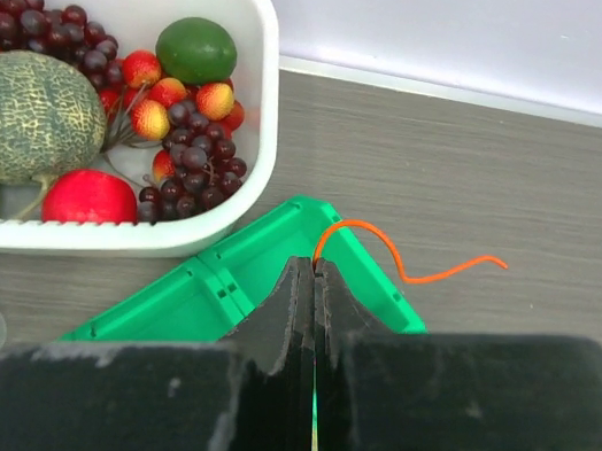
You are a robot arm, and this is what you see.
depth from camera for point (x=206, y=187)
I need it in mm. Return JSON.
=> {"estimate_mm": 415}
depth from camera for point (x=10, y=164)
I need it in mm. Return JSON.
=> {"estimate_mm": 373}
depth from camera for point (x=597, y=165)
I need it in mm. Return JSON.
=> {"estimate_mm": 588}
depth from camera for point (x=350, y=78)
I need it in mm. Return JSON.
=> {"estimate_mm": 574}
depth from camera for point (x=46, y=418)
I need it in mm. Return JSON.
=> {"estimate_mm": 32}
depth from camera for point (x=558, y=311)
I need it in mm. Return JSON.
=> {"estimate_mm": 502}
